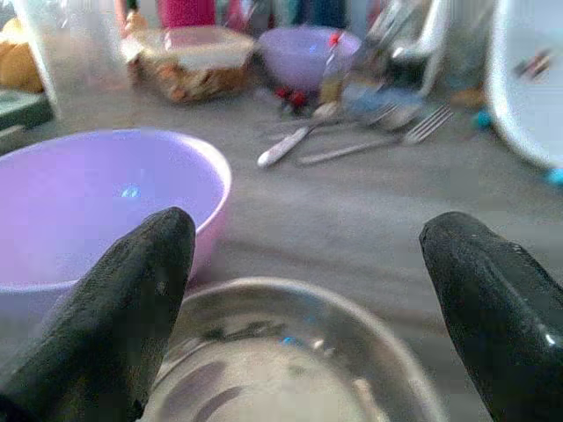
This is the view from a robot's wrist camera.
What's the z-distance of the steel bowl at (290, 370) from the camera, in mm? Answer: 156 millimetres
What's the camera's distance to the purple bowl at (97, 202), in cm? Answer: 22 centimetres
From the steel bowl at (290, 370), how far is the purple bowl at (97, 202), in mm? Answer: 156 millimetres
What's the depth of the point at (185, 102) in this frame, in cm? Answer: 45 centimetres
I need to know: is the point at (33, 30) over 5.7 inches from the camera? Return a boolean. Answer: true
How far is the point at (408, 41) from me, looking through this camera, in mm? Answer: 494 millimetres
